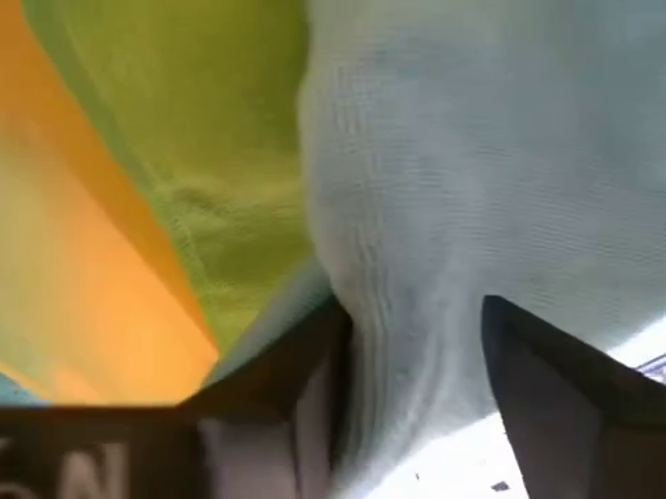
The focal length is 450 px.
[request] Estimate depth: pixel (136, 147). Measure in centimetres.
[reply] 13.2 cm
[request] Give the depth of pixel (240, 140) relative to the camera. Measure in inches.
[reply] 5.4 in
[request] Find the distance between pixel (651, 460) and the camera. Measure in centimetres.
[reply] 4.8 cm
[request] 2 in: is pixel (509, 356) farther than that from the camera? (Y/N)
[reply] Y
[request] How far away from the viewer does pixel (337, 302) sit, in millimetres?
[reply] 101 mm
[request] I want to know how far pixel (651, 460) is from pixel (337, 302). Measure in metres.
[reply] 0.064 m
